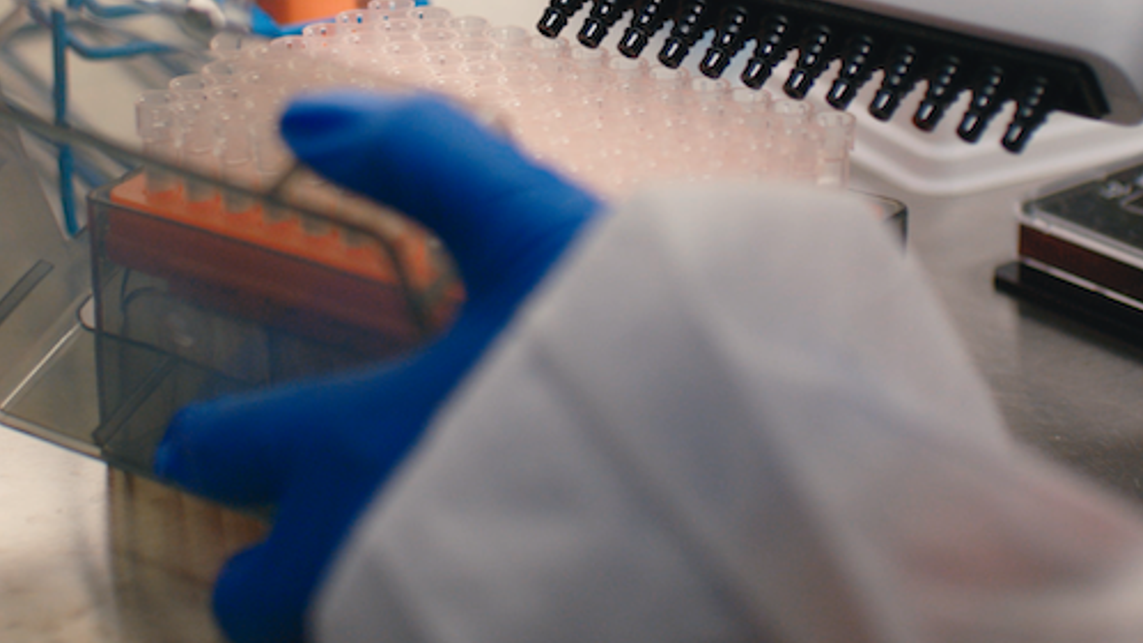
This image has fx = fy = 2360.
the depth at the orange pipette tip box @ <269, 265>? Roughly is fine.
363 mm from the camera.
